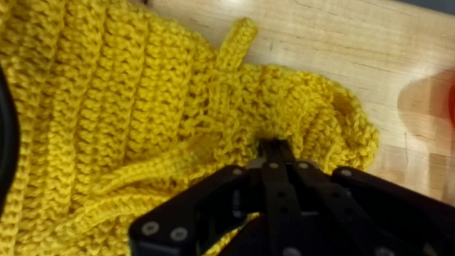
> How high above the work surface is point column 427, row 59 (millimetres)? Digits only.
0
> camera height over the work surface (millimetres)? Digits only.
173
